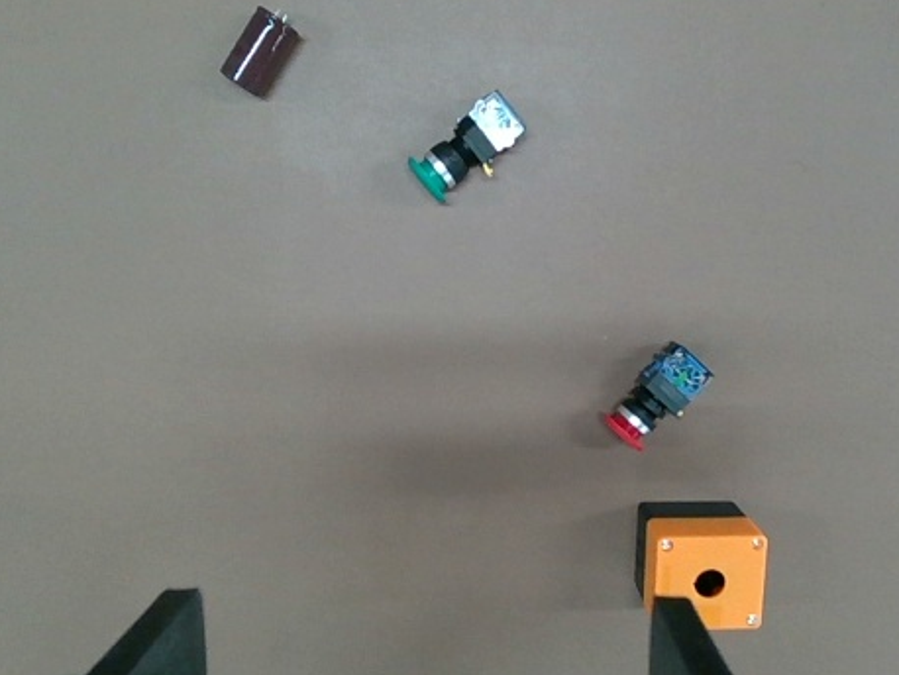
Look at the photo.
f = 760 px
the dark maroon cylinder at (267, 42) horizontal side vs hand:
left
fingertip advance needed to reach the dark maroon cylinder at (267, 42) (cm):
36
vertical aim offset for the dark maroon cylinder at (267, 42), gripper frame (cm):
up 21
